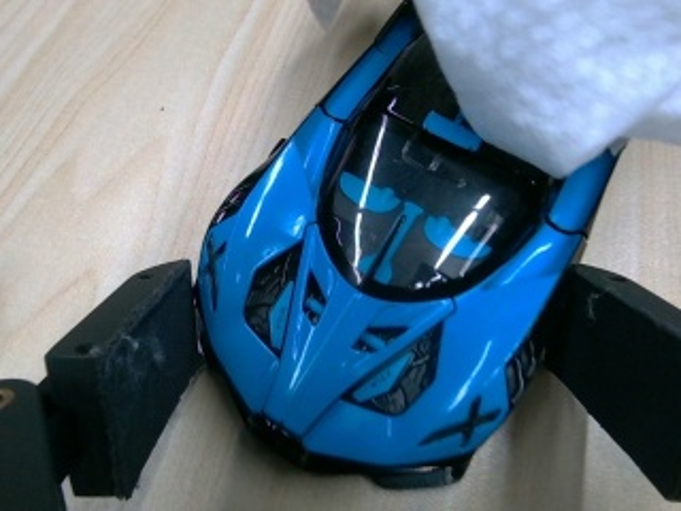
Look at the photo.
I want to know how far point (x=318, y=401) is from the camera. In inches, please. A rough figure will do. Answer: about 3 inches
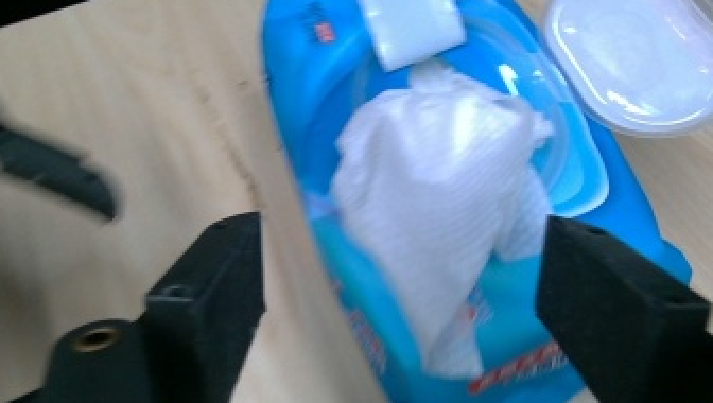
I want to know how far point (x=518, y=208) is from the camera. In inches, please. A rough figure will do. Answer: about 6 inches
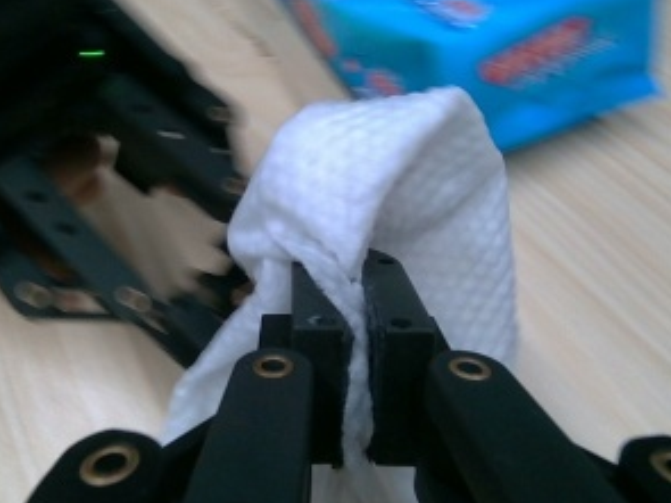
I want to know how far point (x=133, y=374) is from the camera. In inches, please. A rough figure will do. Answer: about 7 inches
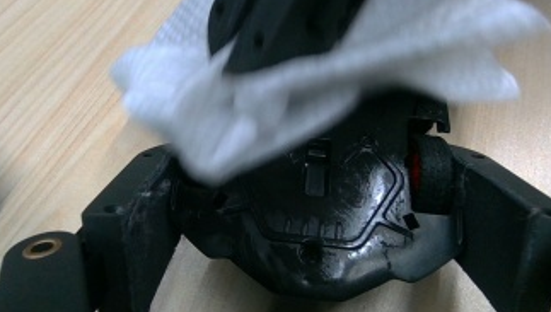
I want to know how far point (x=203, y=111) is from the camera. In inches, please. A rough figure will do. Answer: about 3 inches
